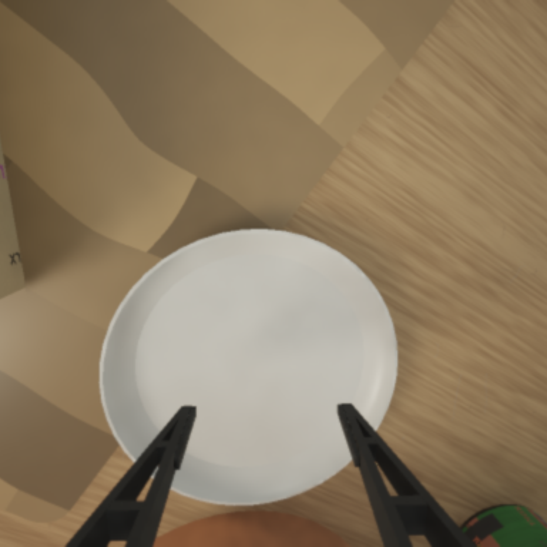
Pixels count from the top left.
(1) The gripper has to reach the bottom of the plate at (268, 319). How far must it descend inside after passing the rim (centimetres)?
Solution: 1.2 cm
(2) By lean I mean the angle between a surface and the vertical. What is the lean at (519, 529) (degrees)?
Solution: 0°
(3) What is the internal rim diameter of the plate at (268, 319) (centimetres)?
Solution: 14.1 cm
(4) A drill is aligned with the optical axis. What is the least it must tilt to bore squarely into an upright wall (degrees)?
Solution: 75°
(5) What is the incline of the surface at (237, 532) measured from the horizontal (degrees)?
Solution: 81°
